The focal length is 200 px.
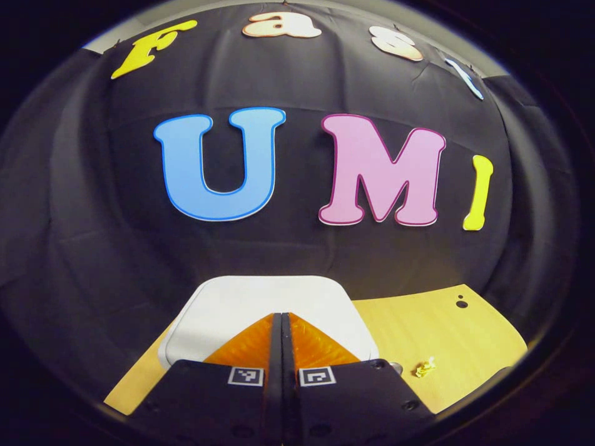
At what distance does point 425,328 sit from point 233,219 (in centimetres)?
68.3

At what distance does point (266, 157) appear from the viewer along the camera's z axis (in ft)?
1.385

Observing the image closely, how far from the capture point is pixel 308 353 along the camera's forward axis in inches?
3.20

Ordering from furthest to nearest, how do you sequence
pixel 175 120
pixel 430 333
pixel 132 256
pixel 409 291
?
1. pixel 409 291
2. pixel 132 256
3. pixel 430 333
4. pixel 175 120

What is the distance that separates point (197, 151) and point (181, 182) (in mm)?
98

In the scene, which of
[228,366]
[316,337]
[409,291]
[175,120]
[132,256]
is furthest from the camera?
[409,291]

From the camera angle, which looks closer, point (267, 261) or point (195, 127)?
point (195, 127)

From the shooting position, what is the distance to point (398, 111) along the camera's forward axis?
38.5 cm

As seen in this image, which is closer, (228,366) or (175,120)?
(228,366)

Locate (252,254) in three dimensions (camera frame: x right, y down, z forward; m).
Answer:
(-0.120, 0.095, 0.519)

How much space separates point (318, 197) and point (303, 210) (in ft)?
0.164

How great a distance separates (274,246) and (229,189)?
202 millimetres

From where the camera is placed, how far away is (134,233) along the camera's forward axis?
1.592 ft

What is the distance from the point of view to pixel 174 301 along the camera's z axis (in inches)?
23.38

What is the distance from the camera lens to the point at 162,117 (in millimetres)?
362

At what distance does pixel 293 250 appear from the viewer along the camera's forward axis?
20.54 inches

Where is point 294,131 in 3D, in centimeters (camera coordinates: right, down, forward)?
(-0.2, -23.5, 41.0)

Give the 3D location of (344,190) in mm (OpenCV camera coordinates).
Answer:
(112, -88, 460)

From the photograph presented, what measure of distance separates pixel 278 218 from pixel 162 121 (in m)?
0.434

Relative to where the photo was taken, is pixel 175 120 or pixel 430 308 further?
pixel 430 308

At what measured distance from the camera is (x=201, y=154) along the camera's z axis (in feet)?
1.341

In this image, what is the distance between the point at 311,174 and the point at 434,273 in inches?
22.80

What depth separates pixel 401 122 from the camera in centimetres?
39.5
